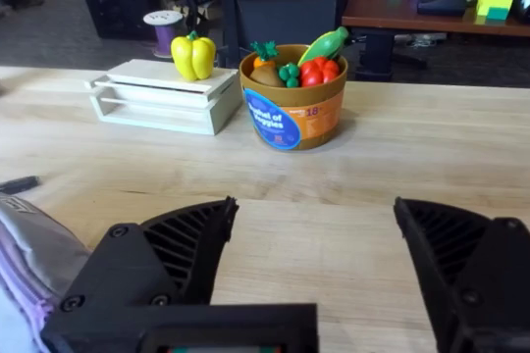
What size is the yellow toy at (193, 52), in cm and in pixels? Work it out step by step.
Actual size ≈ 6.0 cm
Edges: (187, 35), (203, 78)
Size in pixels = sqrt((203 - 187)^2 + (78 - 35)^2) = 46 px
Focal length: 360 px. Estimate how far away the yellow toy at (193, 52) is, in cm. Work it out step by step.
Depth = focal length * actual size / size in pixels = 360 * 6.0 / 46 = 47.0 cm
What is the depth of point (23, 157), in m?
0.469
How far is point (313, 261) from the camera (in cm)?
34.4
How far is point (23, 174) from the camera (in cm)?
44.3
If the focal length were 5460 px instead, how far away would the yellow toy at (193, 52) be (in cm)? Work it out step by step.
Depth = focal length * actual size / size in pixels = 5460 * 6.0 / 46 = 712.2 cm
